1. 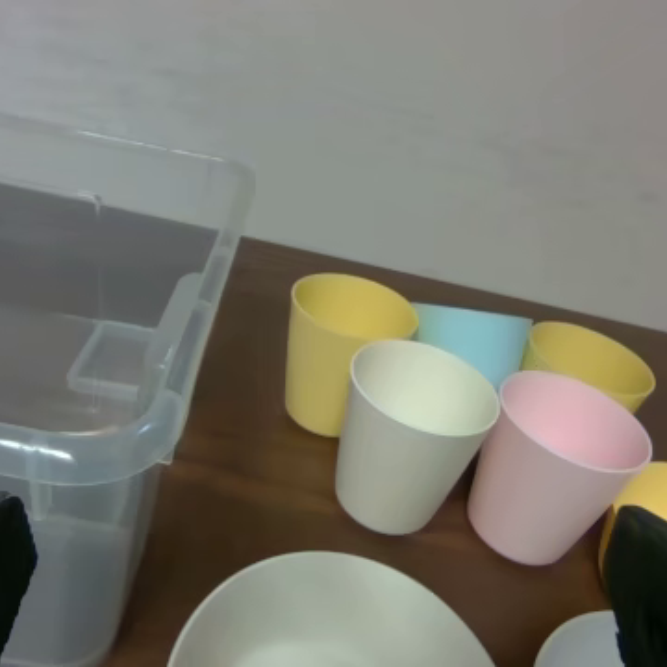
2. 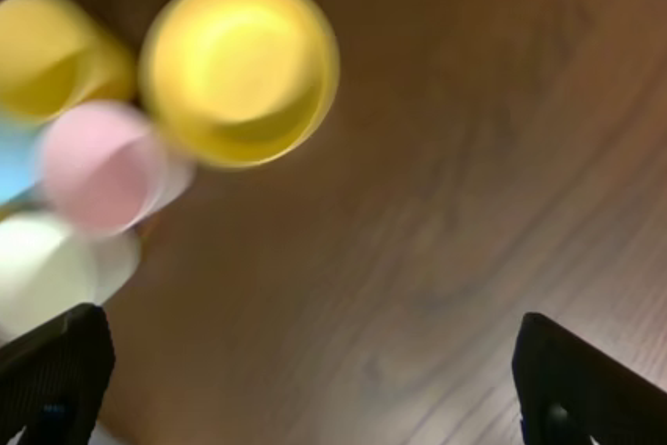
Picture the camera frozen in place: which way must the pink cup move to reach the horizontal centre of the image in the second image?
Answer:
right
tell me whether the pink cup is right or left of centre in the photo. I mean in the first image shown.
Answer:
right
